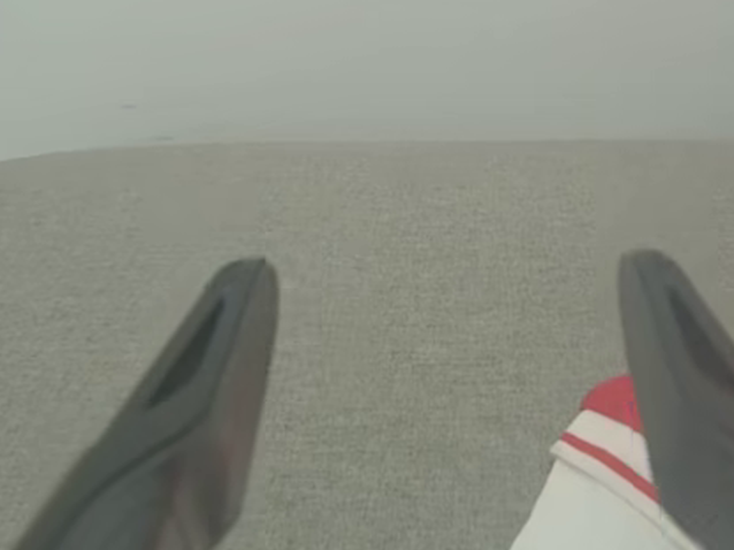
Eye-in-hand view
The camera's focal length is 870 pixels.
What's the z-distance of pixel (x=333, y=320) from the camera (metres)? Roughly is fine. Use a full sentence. Pixel (x=333, y=320) sits 0.33 metres from the camera.
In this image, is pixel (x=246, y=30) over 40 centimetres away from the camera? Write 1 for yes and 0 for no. 1
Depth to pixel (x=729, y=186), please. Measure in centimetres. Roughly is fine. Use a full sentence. Pixel (x=729, y=186) has a depth from the camera of 39 centimetres.
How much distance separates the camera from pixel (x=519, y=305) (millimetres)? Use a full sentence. In camera coordinates, pixel (x=519, y=305) has a depth of 327 millimetres.
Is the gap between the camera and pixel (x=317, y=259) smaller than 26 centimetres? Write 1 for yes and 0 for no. 0
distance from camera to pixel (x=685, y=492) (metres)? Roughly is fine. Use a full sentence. The depth of pixel (x=685, y=492) is 0.08 metres.
